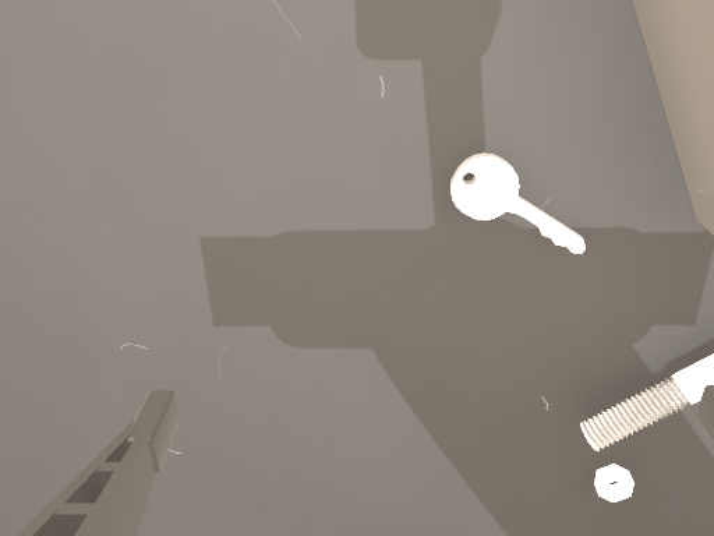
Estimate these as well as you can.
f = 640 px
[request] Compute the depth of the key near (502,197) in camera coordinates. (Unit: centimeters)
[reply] ~20.6 cm
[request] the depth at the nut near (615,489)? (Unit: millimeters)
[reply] ~260 mm
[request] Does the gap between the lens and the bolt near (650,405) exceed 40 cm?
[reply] No
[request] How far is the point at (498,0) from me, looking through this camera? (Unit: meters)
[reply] ~0.183 m
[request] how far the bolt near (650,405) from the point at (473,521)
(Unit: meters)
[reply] ~0.095 m
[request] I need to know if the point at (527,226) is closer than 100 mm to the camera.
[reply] No
